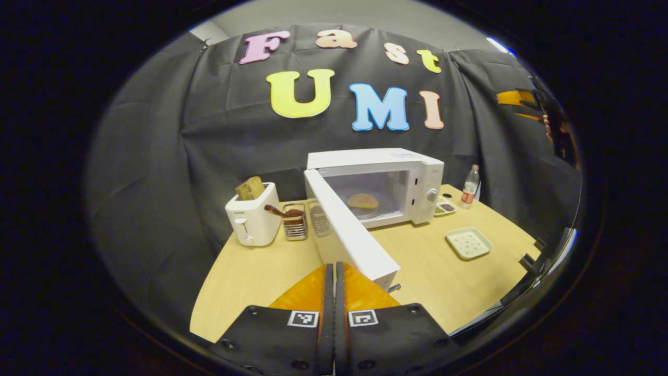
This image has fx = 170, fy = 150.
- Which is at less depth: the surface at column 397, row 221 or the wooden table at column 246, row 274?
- The wooden table at column 246, row 274.
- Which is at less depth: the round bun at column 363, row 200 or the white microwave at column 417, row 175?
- The white microwave.
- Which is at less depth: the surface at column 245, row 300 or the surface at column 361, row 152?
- The surface at column 245, row 300.
